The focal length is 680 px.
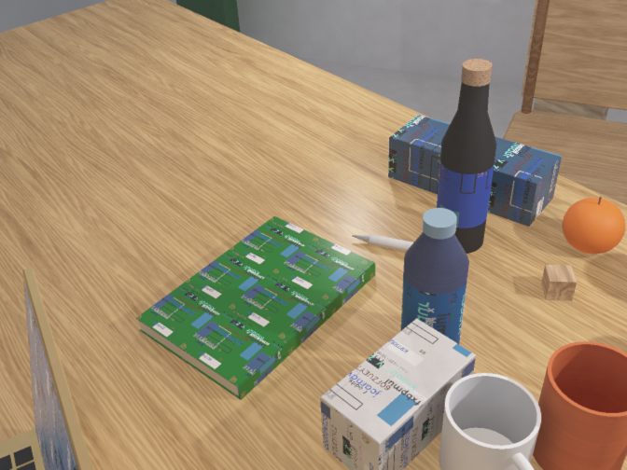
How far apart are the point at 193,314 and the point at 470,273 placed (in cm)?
32.4

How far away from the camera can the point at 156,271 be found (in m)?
0.832

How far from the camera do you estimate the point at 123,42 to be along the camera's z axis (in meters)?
1.429

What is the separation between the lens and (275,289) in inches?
30.20

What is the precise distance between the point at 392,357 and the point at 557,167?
40.5 cm

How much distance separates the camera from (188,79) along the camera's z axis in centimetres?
126.5

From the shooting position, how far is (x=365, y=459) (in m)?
0.573

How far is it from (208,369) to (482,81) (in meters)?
0.409

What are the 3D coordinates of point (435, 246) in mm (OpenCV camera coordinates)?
(110, 11, 622)

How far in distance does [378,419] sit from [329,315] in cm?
20.7

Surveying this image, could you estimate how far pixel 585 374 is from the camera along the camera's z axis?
0.604 m

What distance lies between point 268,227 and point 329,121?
315 millimetres

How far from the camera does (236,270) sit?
2.610 ft

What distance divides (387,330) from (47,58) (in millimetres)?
1020

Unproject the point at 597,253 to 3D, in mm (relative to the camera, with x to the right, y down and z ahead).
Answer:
(329, 21, 802)

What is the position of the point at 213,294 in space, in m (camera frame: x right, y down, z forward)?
(-0.114, 0.067, 0.766)

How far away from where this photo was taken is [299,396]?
2.204 feet

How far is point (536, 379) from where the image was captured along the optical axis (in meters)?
0.678
